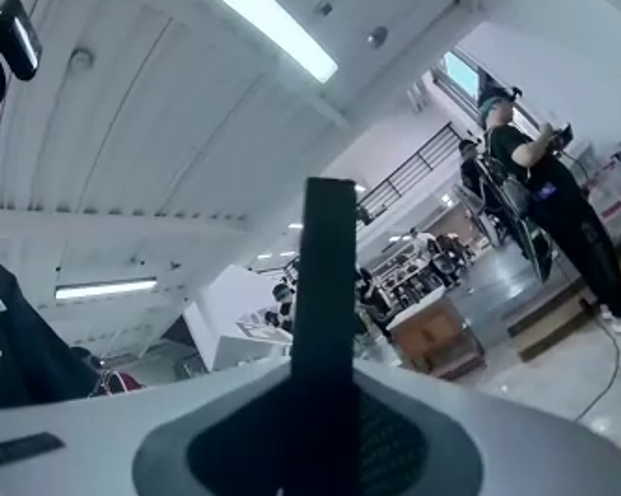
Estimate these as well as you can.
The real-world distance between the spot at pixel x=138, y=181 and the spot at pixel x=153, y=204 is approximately 0.4 m.
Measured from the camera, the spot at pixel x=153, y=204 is 2.4 m away.
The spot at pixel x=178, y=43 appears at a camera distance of 1.4 m.
